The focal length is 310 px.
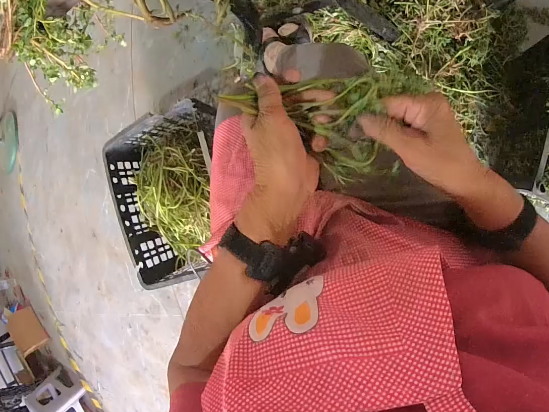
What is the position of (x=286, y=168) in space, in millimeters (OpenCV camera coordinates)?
(9, -31, 252)

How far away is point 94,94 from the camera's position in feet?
3.992

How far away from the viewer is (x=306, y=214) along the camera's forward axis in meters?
0.346

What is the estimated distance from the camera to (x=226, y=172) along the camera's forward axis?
423 millimetres

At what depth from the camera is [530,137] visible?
1.913 feet

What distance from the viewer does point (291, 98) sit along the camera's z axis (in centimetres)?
28.1

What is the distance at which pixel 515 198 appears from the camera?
209mm

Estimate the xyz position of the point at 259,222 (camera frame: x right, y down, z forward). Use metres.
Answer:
(-0.012, 0.014, 0.260)

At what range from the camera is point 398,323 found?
18.3cm

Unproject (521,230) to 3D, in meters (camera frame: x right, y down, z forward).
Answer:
(0.220, 0.026, 0.215)

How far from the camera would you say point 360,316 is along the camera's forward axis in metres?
0.196

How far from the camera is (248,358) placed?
0.204 metres
